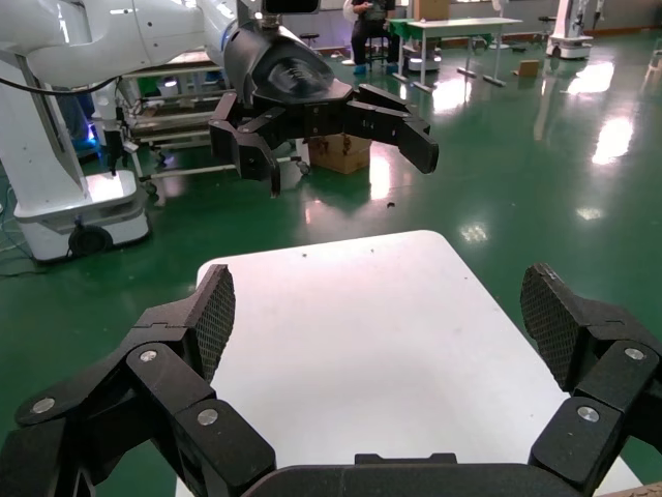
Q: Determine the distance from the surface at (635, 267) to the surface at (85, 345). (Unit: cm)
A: about 199.6 cm
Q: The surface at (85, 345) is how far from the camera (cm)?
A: about 149.3 cm
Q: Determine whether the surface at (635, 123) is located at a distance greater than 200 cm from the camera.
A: yes
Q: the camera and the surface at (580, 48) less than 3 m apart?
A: no
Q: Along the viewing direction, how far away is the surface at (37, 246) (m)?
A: about 1.837 m
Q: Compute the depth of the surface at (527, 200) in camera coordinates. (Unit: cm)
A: about 218.1 cm
